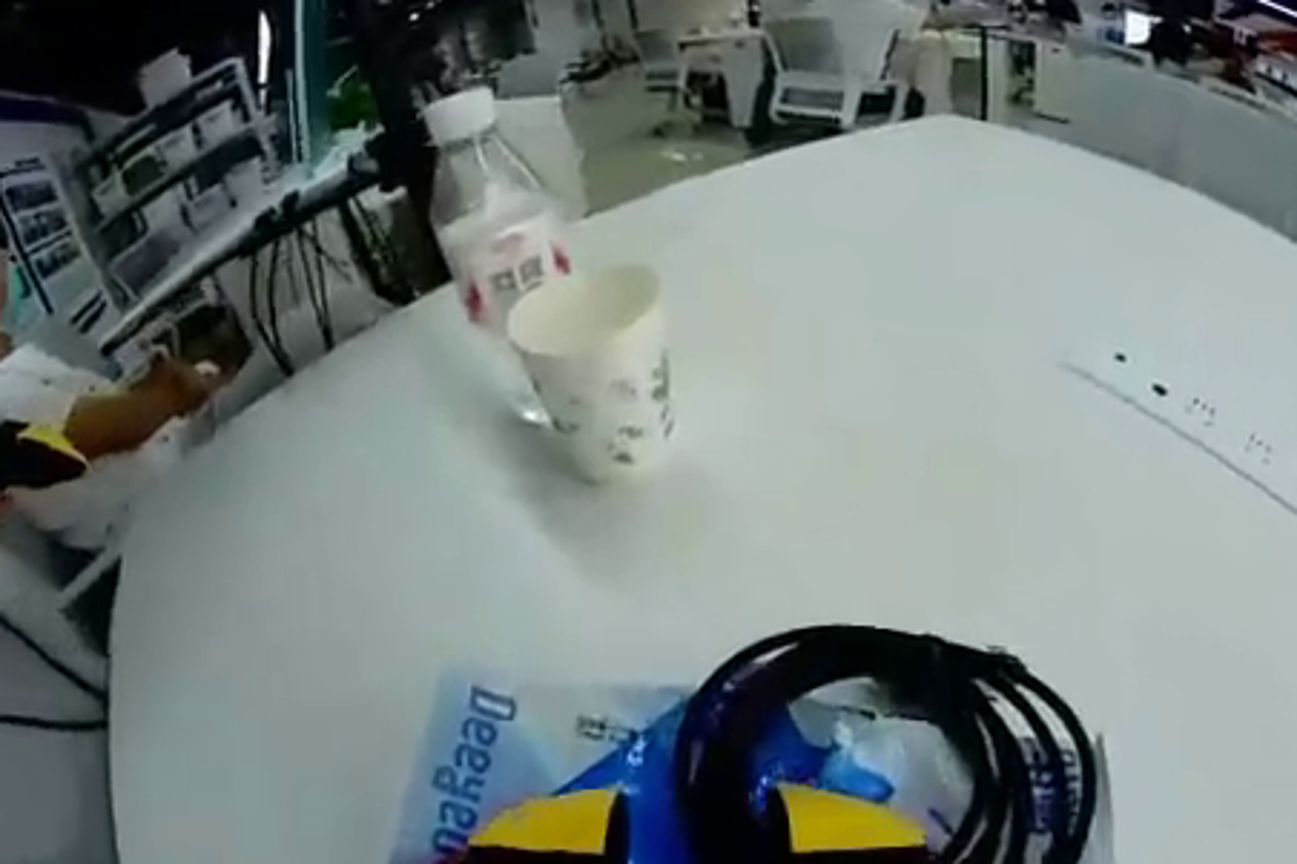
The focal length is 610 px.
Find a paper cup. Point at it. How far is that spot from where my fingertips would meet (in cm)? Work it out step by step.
Where the fingertips would meet: pixel (732, 767), depth ≈ 12.8 cm
Paper cup: pixel (583, 334), depth ≈ 22.4 cm
Forward = object depth − fingertip depth = 22.4 − 12.8 = 9.6 cm
Right of the fingertips ≈ -4.9 cm
Down from the fingertips ≈ -12.7 cm
Total distance = √(forward² + right² + down²) = √(9.6² + (-4.9)² + (-12.7)²) = 16.7 cm
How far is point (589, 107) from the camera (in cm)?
398.1
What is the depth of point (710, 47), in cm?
345.4
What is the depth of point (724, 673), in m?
0.16
